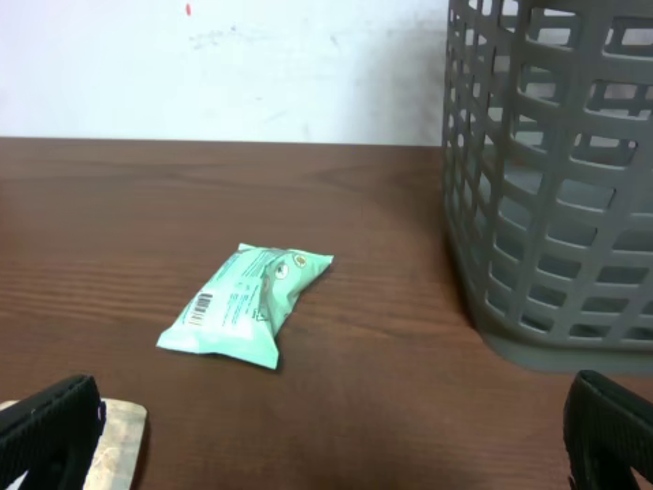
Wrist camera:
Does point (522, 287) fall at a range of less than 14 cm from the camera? No.
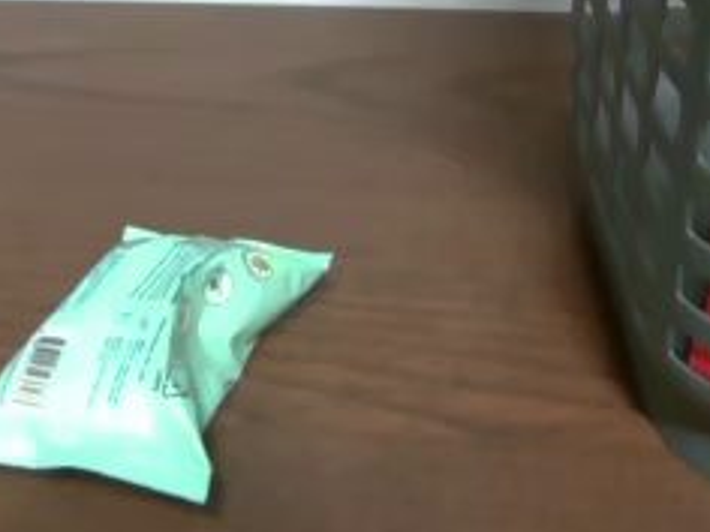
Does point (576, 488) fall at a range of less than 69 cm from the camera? Yes.
